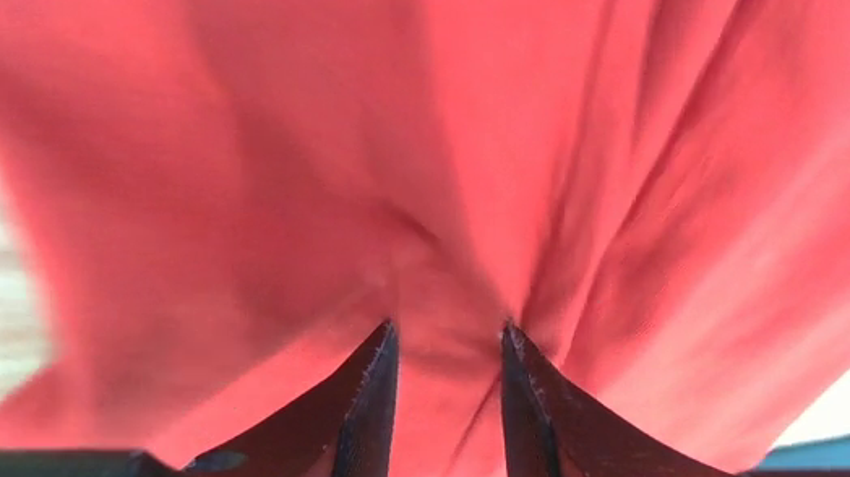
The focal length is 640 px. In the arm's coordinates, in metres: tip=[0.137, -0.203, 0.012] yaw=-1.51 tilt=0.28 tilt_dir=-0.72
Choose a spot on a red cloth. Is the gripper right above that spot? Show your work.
Red cloth: pixel (620, 106)
Going straight down, the gripper lands at: (445, 336)
Gap right in the image ~ 0.033 m
Gap up in the image ~ 0.056 m
Image right, in the arm's axes = (cos(yaw), sin(yaw)) = (cos(-1.51), sin(-1.51)) = (0.061, -0.998)
Image up, in the arm's axes = (-sin(yaw), cos(yaw)) = (0.998, 0.061)
Move = gap right * image right + gap up * image up = 0.033 * (0.061, -0.998) + 0.056 * (0.998, 0.061) = (0.058, -0.030) m
New position = tip + move = (0.137, -0.203) + (0.058, -0.030) = (0.195, -0.233) m
Distance to move = sqrt(0.058**2 + (-0.030)**2) = 0.065 m
Lined up (within 0.02 m)? 0.065 >= 0.02, so no
